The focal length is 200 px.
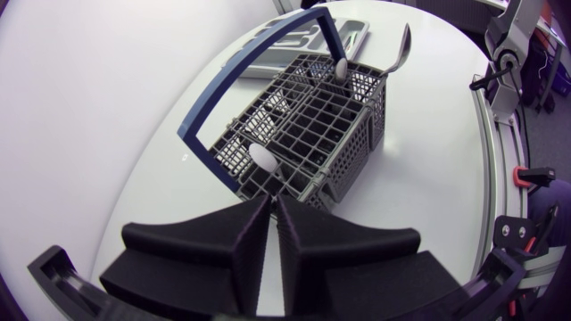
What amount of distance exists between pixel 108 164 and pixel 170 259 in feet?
2.307

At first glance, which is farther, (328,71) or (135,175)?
(135,175)

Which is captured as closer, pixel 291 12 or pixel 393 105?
pixel 393 105

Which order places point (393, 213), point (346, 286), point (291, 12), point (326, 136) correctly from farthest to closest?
point (291, 12) > point (393, 213) > point (326, 136) > point (346, 286)

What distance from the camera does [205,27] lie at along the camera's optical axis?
728 mm

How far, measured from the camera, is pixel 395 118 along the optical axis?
0.306m

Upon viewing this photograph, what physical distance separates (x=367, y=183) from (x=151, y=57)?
747 millimetres

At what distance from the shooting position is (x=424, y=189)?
0.745 ft

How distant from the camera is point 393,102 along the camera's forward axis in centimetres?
32.4

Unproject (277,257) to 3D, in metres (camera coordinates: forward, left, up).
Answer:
(0.261, 0.000, -0.161)

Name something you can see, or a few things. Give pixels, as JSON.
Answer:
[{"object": "spoon", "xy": [403, 50]}]

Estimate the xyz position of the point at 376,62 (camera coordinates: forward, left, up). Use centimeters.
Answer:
(39.4, -22.7, 18.8)

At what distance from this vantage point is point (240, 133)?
0.245 meters

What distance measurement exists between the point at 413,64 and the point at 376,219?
346 mm

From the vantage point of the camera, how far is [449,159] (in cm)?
22.8

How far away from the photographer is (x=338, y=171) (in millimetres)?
208

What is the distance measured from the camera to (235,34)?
878 millimetres

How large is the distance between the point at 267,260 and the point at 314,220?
24.8cm
